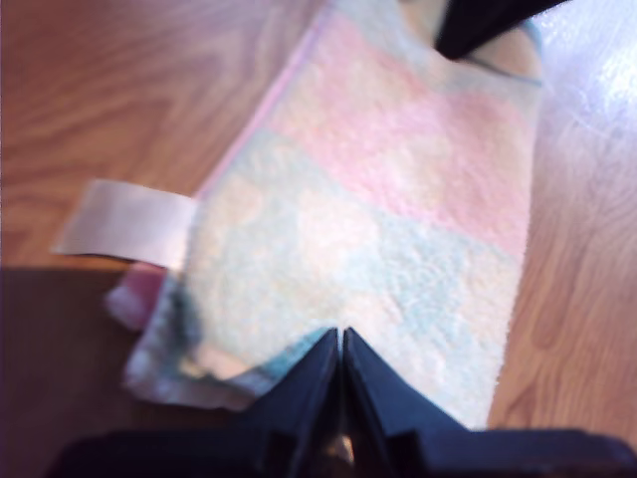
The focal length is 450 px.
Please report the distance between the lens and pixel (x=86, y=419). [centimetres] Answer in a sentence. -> The camera depth at pixel (x=86, y=419) is 12.6 cm.
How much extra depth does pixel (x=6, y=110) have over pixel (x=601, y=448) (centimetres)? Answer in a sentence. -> Taking pixel (x=601, y=448) as the reference, pixel (x=6, y=110) is farther away by 10.4 cm.
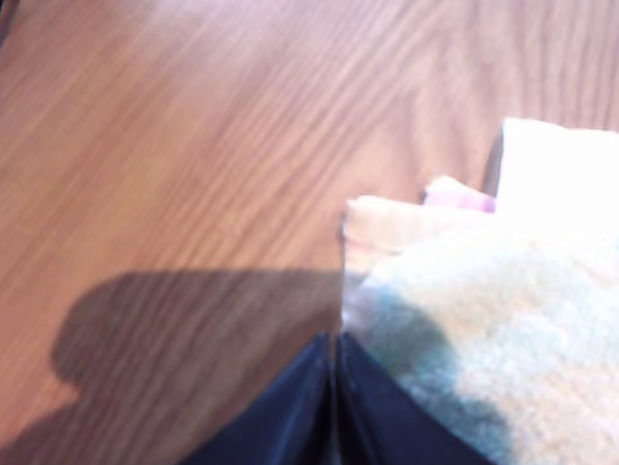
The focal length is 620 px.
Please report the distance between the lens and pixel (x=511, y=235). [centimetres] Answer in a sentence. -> The camera depth at pixel (x=511, y=235) is 13.7 cm.
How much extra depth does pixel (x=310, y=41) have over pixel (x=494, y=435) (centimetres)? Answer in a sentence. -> Taking pixel (x=494, y=435) as the reference, pixel (x=310, y=41) is farther away by 8.1 cm.
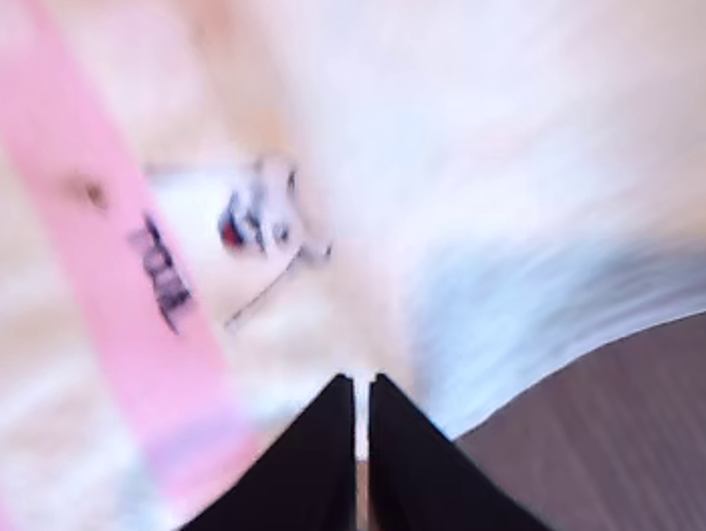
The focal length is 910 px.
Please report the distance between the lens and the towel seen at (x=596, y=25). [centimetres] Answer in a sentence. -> The camera depth at the towel seen at (x=596, y=25) is 18.1 cm.
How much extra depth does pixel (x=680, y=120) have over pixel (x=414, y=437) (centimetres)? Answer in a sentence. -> Taking pixel (x=414, y=437) as the reference, pixel (x=680, y=120) is farther away by 7.3 cm.
